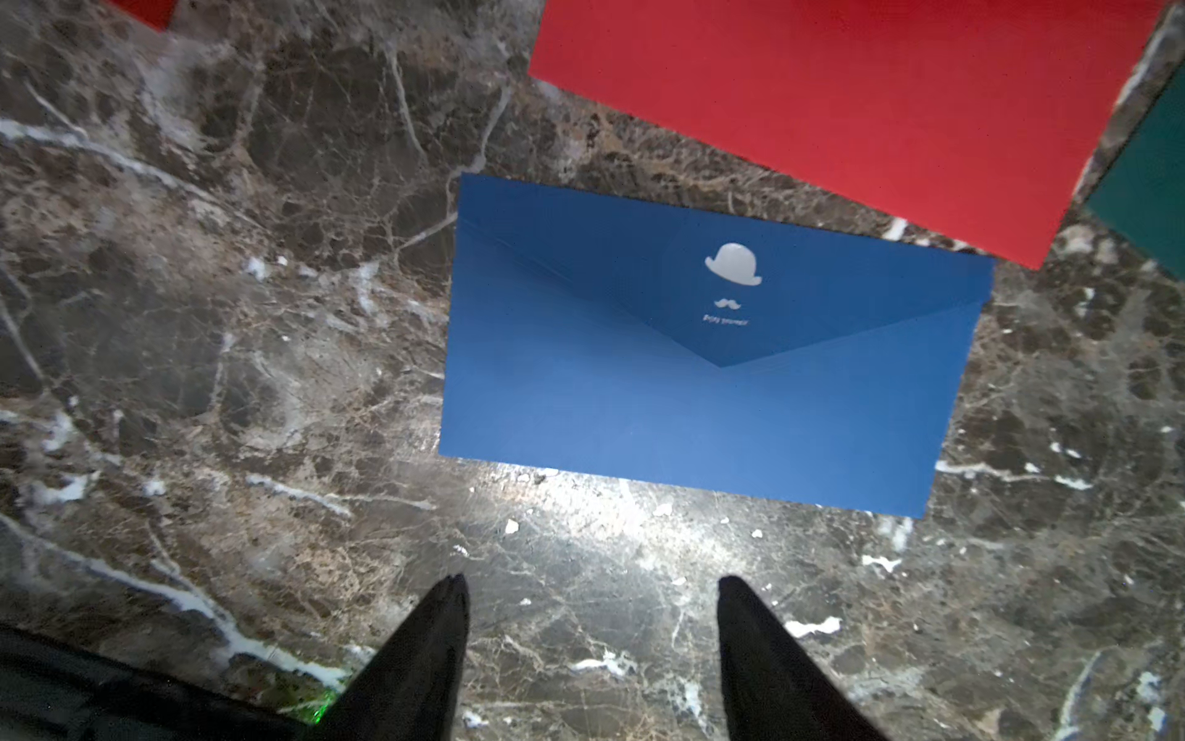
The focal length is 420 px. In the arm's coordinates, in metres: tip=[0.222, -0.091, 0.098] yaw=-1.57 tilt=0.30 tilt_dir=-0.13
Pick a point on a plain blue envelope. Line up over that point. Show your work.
Plain blue envelope: at (673, 346)
Where the gripper would land: (574, 447)
Offset right in the image ≈ 0.042 m
Offset up in the image ≈ 0.041 m
Image right, in the arm's axes = (cos(yaw), sin(yaw)) = (cos(-1.57), sin(-1.57)) = (0.001, -1.000)
Image up, in the arm's axes = (-sin(yaw), cos(yaw)) = (1.000, 0.001)
Move = offset right × image right + offset up × image up = 0.042 × (0.001, -1.000) + 0.041 × (1.000, 0.001) = (0.041, -0.042) m
Target = tip + move = (0.222, -0.091) + (0.041, -0.042) = (0.263, -0.133) m
Length of the move = √(0.041² + (-0.042)²) = 0.059 m
Already lined up (within 0.02 m)? 0.059 ≥ 0.02, so no
